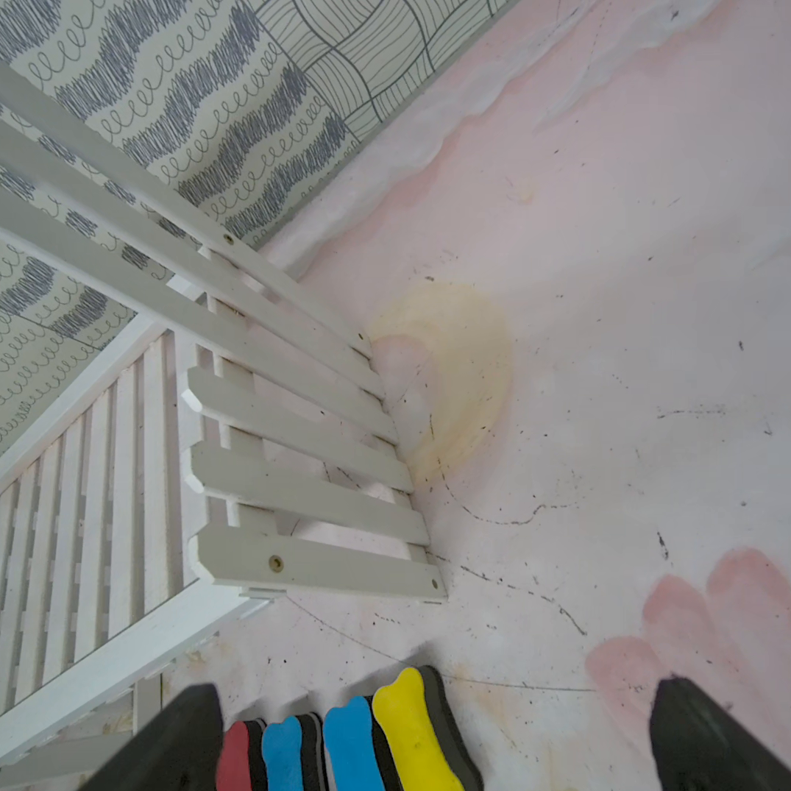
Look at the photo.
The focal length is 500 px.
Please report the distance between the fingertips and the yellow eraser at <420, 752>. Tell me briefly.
The Euclidean distance from the gripper fingertips to the yellow eraser at <420, 752> is 7.9 inches.

